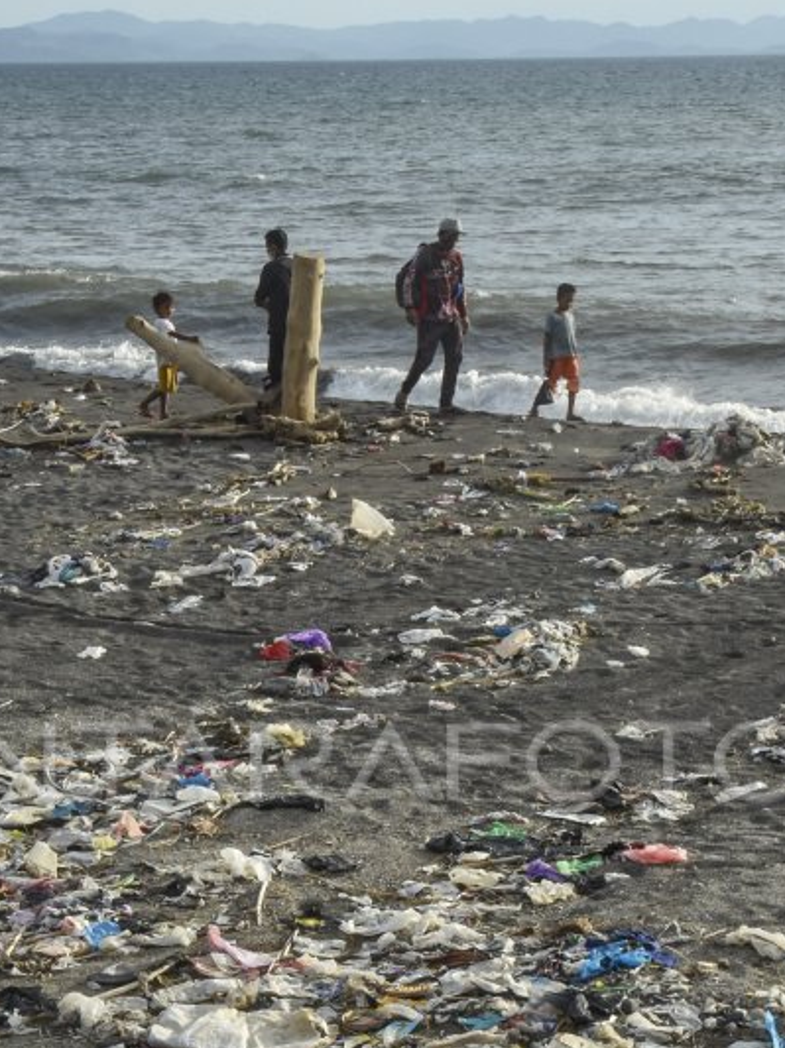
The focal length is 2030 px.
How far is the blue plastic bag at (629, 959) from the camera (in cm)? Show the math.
Edge pixels: (568, 977), (675, 955)
Actual size ≈ 32.6 cm
Size in pixels = sqrt((675 - 568)^2 + (977 - 955)^2) = 109 px
Distance = focal length * actual size / size in pixels = 2030 * 32.6 / 109 = 607.1 cm
